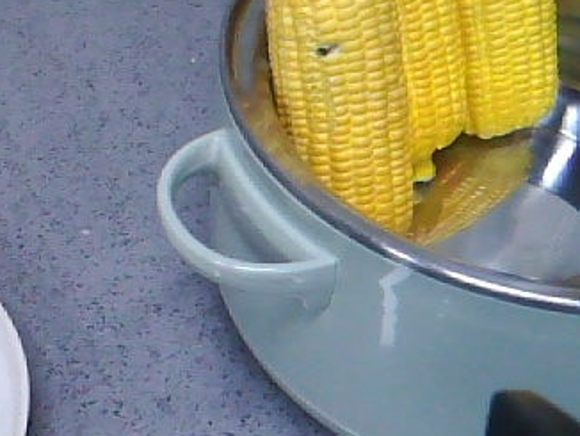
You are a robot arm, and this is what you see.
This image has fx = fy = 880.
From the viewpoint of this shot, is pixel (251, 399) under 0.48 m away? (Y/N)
Y
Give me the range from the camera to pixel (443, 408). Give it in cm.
29.4 cm
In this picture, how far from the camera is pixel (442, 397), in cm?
29.1 cm
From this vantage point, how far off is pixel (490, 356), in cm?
27.3 cm
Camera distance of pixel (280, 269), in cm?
27.4 cm
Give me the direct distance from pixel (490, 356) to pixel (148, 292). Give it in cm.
19.2 cm
